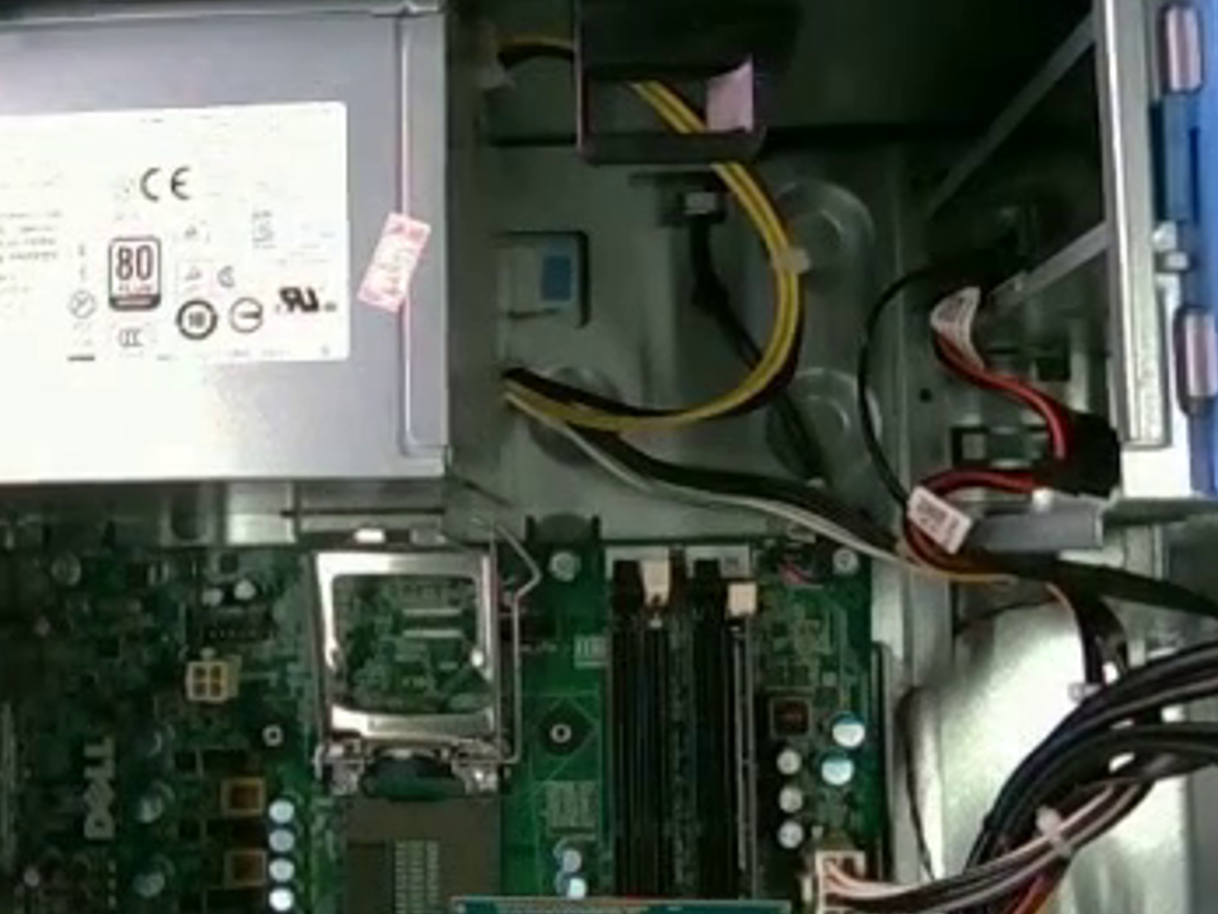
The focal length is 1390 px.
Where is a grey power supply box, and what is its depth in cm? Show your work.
Position in the image: (71, 250)
Edges: (49, 13), (57, 483)
Apparent span = √((57 − 49)² + (483 − 13)²) = 470 px
Physical span ≈ 7.8 cm
Distance from the camera = focal length × physical span / apparent span = 1390 × 7.8 / 470 = 23.1 cm
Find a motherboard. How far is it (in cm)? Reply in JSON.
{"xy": [281, 751], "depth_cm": 36.1}
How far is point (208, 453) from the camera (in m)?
0.225
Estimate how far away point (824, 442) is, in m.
0.372
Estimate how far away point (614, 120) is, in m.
0.231
